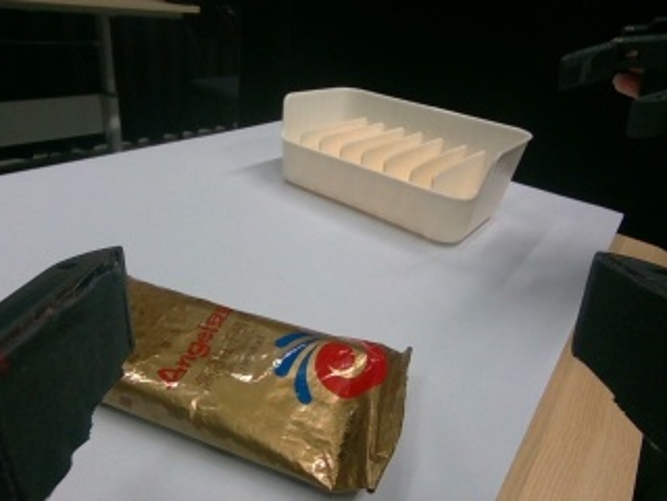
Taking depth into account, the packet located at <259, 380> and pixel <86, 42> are 179.4 centimetres apart.
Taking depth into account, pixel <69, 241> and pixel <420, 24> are 91.9 centimetres apart.
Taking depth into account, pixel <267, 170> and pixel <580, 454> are 40.8 centimetres apart.
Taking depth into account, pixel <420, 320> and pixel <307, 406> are 13.5 centimetres apart.
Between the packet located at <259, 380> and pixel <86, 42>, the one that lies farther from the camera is pixel <86, 42>.
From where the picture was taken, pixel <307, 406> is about 20.4 centimetres away.
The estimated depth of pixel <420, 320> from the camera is 31.7 centimetres.
